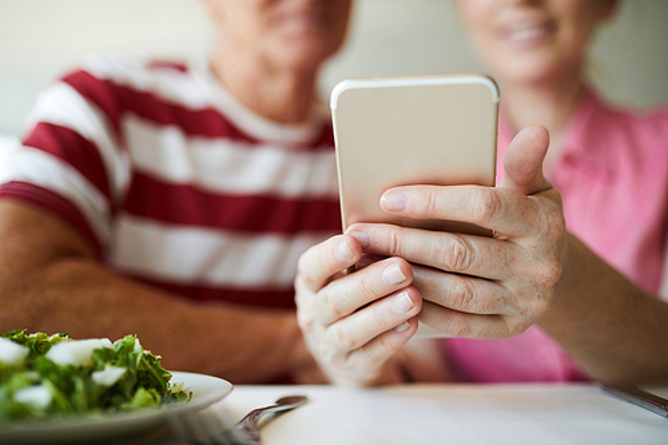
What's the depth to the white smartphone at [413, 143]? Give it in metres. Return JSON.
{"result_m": 0.237}
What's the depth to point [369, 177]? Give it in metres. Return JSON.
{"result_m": 0.247}
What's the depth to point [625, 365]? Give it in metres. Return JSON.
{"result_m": 0.333}
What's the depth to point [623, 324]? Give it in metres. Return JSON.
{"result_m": 0.319}
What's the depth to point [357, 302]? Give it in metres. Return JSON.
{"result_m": 0.259}
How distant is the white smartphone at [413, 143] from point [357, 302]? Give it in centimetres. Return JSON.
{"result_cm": 7.6}
